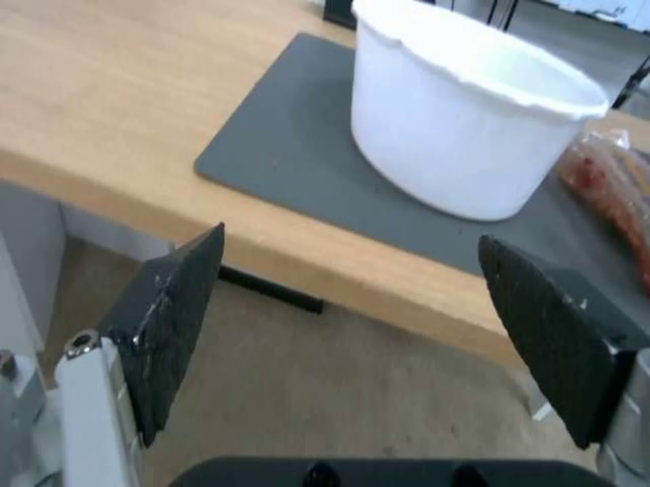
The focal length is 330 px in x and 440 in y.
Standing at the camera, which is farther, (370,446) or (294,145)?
(370,446)

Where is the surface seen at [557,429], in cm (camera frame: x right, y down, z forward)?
(77.5, 45.9, 107.9)

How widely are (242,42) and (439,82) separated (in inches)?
12.61

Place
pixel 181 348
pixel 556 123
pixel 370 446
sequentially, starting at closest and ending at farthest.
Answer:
pixel 181 348 < pixel 556 123 < pixel 370 446

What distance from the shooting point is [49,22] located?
35.5 cm

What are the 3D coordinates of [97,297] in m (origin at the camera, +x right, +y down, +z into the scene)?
(-0.711, 0.127, 1.035)

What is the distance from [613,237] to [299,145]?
1.012 feet

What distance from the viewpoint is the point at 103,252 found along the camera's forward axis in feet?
3.761

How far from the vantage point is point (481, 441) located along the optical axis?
985mm

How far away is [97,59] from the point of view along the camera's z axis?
326 mm

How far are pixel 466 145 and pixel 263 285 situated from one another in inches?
38.73

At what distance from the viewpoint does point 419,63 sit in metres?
0.222

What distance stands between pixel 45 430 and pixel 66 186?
0.208m

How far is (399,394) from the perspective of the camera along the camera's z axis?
1.025 m

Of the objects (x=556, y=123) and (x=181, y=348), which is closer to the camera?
(x=181, y=348)

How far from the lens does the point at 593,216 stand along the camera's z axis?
1.104 feet

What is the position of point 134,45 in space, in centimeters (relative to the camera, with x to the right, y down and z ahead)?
(-21.0, -16.6, 36.4)

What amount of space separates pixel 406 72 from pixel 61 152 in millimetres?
247

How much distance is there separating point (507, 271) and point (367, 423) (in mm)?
928

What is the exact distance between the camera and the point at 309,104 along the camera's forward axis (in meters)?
0.362

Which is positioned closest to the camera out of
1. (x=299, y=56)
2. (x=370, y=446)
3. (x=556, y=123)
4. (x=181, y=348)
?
(x=181, y=348)

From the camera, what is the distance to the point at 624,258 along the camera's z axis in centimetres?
29.7
